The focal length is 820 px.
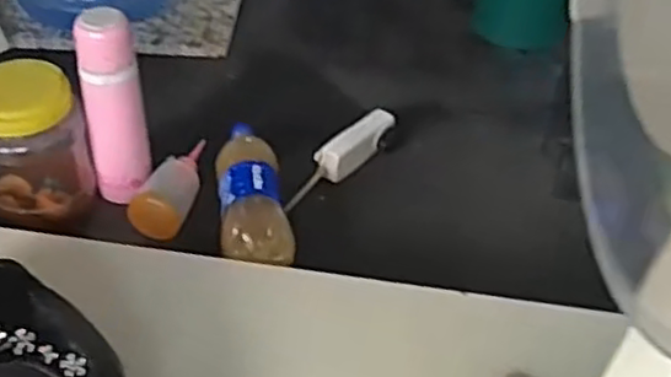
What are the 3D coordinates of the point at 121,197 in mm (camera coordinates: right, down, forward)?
(-260, 10, 959)

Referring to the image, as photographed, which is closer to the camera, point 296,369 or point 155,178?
point 296,369

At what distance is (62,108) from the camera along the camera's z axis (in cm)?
88.1

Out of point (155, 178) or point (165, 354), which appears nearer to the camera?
point (165, 354)

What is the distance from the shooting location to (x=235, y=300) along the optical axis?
0.736 m

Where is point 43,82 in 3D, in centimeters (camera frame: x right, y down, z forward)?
(-32.4, -11.7, 87.8)

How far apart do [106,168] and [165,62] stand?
1.008 feet

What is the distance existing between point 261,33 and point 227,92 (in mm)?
165

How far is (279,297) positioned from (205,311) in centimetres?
7.3

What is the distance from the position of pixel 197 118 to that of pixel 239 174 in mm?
178

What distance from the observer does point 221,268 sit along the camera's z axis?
29.77 inches

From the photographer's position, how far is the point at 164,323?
29.23 inches

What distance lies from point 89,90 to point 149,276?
251 millimetres

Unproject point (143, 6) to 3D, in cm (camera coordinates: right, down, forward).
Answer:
(-29.9, -27.8, 125.5)

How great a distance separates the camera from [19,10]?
4.044 ft

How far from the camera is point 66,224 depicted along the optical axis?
0.946 m

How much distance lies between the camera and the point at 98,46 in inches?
33.25

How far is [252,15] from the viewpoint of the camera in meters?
1.300

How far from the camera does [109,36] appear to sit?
84.3cm

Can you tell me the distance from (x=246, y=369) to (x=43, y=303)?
0.184 m
